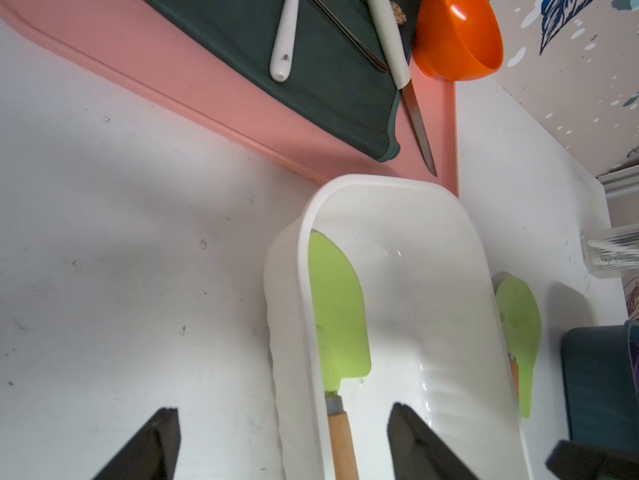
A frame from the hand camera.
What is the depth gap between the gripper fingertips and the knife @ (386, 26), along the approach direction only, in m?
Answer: 0.286m forward.
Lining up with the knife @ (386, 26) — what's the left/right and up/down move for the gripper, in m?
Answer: I'd say 0.100m right and 0.145m up.
